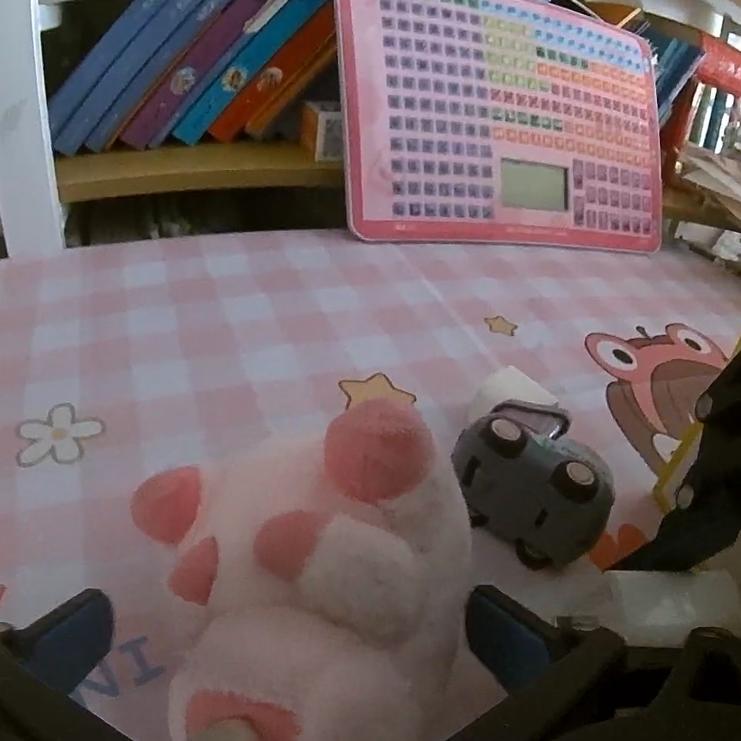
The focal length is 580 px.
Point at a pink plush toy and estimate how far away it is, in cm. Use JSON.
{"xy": [320, 571], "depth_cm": 11.0}
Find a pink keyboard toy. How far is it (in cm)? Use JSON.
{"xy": [501, 115], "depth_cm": 36.6}
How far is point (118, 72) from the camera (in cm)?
35.5
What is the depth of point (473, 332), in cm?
31.0
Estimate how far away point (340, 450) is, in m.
0.12
